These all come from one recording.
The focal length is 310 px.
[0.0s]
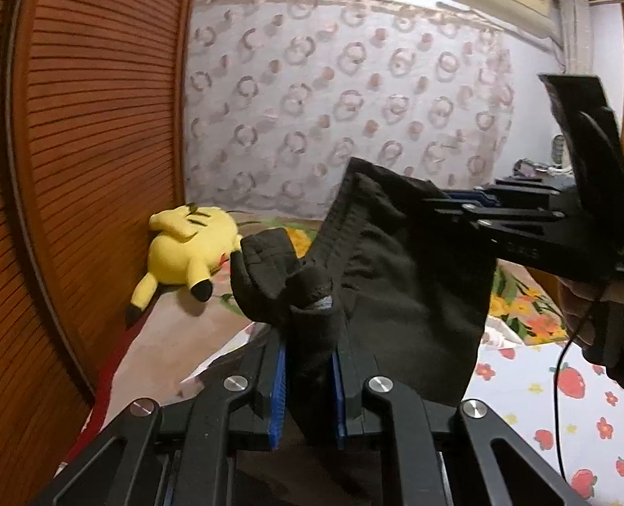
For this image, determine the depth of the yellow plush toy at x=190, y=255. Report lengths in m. 0.76 m
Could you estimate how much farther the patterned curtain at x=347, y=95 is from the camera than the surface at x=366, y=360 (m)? 1.61 m
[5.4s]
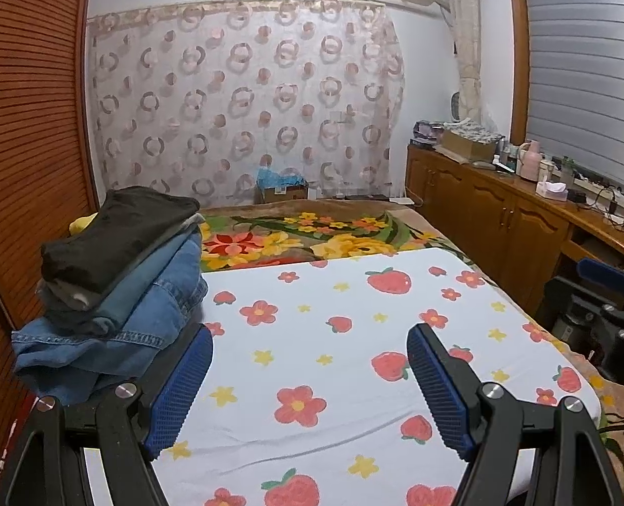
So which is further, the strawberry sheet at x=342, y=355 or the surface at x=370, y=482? The strawberry sheet at x=342, y=355
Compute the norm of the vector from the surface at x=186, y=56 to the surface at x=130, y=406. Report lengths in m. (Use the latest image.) 2.16 m
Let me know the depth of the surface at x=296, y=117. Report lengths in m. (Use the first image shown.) 1.76 m
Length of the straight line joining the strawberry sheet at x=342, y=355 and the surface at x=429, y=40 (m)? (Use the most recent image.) 2.45 m
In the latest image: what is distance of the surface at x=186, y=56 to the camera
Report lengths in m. 1.59 m
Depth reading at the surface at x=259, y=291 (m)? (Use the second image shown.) 0.46 m
